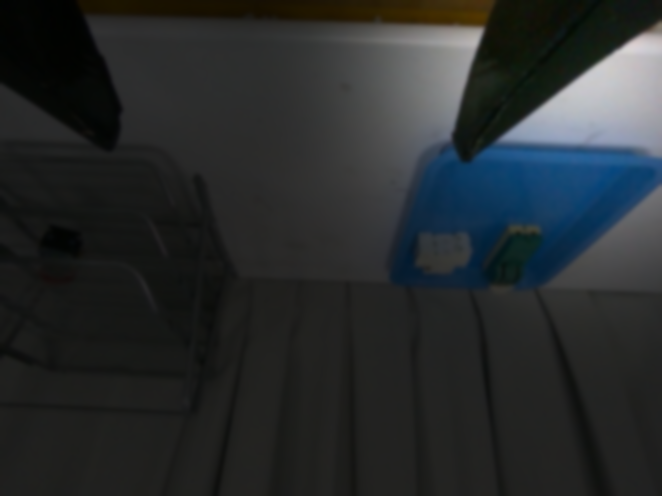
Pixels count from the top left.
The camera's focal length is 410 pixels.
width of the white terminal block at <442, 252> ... 8.1 centimeters
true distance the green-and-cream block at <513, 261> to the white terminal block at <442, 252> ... 11.2 centimeters
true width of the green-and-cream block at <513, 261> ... 5.4 centimeters
